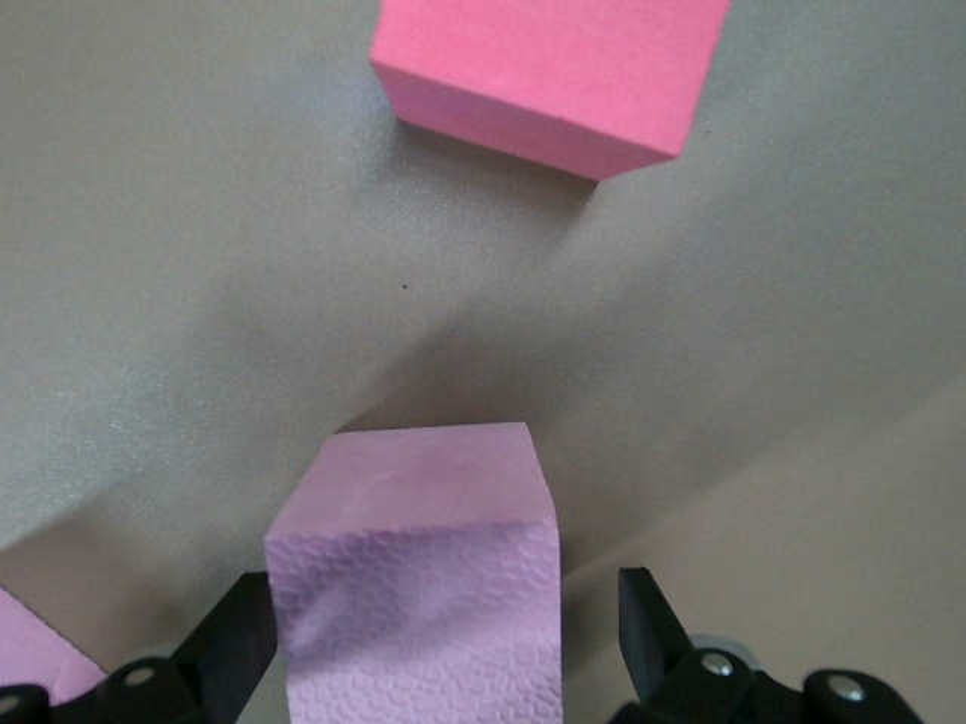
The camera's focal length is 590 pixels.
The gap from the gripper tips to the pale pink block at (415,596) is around 5 centimeters.
